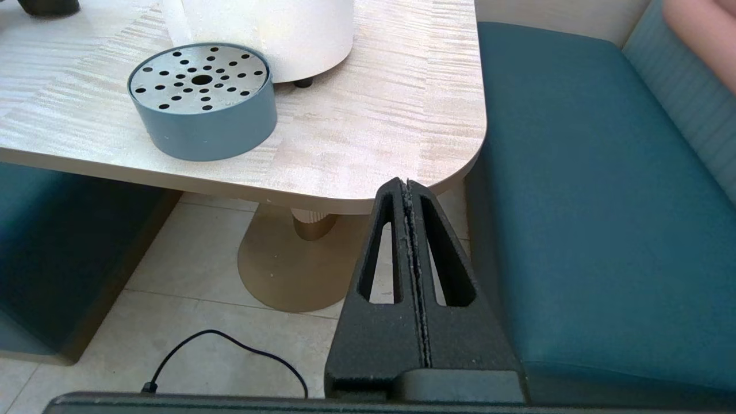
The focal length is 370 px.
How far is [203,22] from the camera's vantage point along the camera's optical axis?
1.146 feet

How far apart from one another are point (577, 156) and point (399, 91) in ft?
1.98

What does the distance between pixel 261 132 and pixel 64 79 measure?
23.2 cm

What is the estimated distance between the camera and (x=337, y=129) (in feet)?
1.15

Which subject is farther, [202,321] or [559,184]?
[202,321]

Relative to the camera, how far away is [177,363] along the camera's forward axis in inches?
35.43

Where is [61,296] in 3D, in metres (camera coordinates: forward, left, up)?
(0.779, 0.652, -0.188)

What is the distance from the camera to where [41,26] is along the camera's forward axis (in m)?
0.45

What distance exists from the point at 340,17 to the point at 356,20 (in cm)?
14.9

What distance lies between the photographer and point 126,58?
0.41m

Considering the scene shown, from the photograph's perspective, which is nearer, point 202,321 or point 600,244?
point 600,244

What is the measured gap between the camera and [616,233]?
68.1 centimetres

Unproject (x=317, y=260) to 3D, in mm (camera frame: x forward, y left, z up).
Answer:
(1099, 152, -154)

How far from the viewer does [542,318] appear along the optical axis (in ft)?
1.89

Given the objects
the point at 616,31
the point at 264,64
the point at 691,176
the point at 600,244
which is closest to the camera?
the point at 264,64

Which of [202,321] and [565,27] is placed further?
[565,27]

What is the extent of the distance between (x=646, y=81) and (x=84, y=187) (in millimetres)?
1511

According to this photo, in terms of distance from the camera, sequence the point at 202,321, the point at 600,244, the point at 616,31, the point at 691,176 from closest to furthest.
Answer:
the point at 600,244 < the point at 691,176 < the point at 202,321 < the point at 616,31

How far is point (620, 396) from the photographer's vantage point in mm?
581

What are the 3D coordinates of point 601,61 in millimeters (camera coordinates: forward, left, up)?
(1092, -691, 434)

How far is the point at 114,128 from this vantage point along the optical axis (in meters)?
0.34

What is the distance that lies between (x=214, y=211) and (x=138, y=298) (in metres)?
0.33

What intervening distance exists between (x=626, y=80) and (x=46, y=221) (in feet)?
4.69
